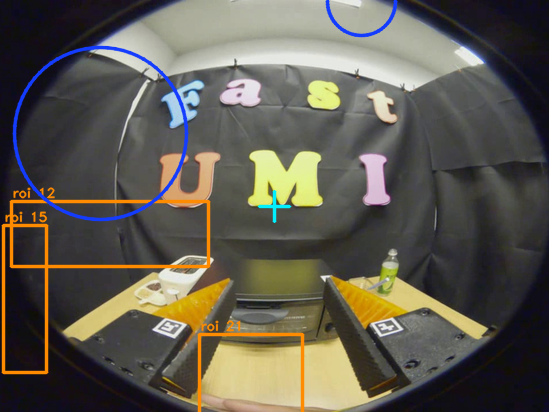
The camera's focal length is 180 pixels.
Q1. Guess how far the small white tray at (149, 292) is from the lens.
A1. 45.2 cm

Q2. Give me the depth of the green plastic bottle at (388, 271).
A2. 45.3 cm

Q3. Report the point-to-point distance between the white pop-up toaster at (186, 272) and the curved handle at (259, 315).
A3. 27.2 cm

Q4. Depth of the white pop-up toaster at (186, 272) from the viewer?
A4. 42.3 cm

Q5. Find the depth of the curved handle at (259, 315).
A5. 25.2 cm

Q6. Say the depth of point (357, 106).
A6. 79.9 cm

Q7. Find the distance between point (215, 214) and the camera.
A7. 77.8 cm

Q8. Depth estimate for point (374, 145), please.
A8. 77.6 cm

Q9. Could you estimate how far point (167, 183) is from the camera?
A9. 77.4 cm

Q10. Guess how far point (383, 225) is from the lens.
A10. 75.9 cm

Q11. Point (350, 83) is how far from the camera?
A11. 80.9 cm

